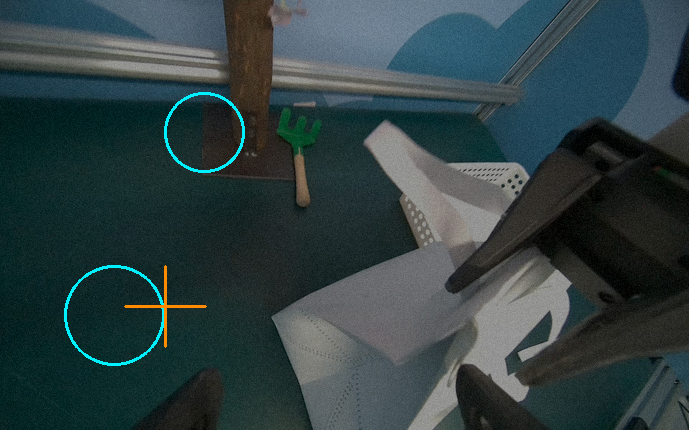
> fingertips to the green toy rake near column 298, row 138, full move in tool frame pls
left by 72 mm, up by 32 mm, forward by 370 mm
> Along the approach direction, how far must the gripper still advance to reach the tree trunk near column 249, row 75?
roughly 265 mm
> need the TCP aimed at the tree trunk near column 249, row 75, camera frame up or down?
up
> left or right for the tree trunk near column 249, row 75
left
